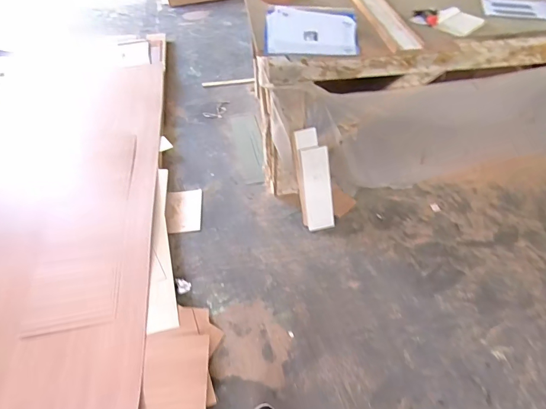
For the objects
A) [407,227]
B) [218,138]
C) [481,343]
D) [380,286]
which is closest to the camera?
[481,343]

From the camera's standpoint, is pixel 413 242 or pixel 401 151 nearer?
pixel 413 242

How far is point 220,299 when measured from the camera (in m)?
1.527

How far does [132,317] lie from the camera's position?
1412 millimetres

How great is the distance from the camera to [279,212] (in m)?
1.873

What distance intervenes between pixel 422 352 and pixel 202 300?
94.6 cm

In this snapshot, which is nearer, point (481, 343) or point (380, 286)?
point (481, 343)

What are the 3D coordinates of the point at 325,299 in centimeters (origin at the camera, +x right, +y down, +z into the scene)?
(22.0, 39.8, 143.7)

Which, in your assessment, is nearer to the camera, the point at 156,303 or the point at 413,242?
the point at 156,303

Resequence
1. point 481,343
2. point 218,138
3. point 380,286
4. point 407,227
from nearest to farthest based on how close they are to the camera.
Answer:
point 481,343
point 380,286
point 407,227
point 218,138

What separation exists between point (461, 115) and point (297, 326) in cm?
134.7

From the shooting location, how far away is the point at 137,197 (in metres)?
1.853

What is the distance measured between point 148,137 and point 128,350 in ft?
4.287

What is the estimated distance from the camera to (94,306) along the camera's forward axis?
144.4 cm

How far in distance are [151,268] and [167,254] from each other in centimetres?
9.7

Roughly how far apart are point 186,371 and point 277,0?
1.635m

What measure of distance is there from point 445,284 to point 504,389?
1.470 ft

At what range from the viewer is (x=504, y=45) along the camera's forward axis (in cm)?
144.7

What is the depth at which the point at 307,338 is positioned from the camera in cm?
140.1

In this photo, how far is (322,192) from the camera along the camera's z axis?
1.725 metres

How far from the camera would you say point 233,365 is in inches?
53.40

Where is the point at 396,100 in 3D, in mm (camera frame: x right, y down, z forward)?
(592, -496, 1674)

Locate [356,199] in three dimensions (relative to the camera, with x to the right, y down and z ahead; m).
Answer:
(0.452, -0.024, 1.882)
